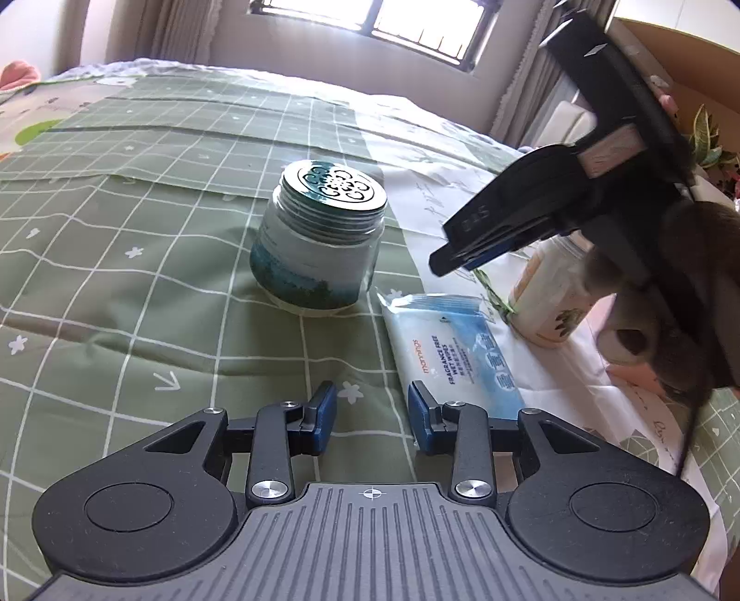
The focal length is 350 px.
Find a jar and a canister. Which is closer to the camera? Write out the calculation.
Jar: pixel (321, 244), depth ≈ 18.5 cm
Canister: pixel (551, 300), depth ≈ 25.8 cm
Compare the depths: 18.5 < 25.8
Closer: jar
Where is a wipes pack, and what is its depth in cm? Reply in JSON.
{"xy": [454, 351], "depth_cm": 21.3}
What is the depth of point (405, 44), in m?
1.621
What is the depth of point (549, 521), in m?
0.047
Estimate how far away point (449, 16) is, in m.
1.511
